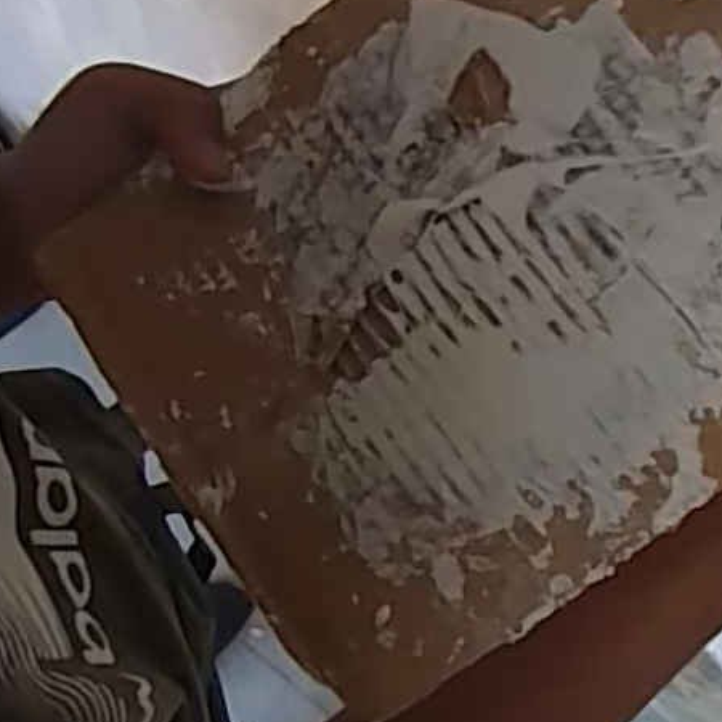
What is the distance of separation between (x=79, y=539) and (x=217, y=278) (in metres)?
0.14

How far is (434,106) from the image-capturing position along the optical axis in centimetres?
33.1

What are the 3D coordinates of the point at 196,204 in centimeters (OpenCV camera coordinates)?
(-5.2, -5.0, 35.3)

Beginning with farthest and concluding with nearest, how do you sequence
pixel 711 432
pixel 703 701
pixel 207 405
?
pixel 703 701 → pixel 207 405 → pixel 711 432

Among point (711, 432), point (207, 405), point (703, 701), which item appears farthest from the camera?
point (703, 701)

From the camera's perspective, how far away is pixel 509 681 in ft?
1.29

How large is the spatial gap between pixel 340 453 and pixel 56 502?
0.15 meters

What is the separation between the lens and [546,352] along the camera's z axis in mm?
320

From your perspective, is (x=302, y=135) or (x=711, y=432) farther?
(x=302, y=135)

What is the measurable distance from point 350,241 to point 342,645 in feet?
0.41

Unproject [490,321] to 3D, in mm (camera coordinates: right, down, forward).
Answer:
(39, -12, 324)

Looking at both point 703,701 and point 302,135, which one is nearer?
point 302,135

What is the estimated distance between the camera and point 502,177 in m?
0.32

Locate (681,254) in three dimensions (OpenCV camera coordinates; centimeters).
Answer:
(9.5, -3.1, 31.8)

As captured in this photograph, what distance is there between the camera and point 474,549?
321 mm

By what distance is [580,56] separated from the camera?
12.87 inches

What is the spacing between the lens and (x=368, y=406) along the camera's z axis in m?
0.33

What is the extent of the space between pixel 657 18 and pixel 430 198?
8.6 cm

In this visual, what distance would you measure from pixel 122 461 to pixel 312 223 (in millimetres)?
366

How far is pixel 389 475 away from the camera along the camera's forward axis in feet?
1.07

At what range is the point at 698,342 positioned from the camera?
31.4 centimetres

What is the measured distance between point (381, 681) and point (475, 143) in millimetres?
165

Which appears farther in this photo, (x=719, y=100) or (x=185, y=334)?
(x=185, y=334)
